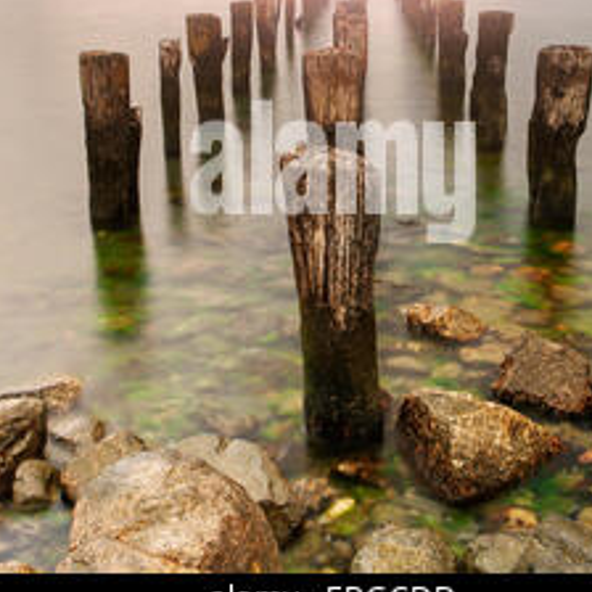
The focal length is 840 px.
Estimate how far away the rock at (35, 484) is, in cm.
453.9
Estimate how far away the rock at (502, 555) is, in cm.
376.8
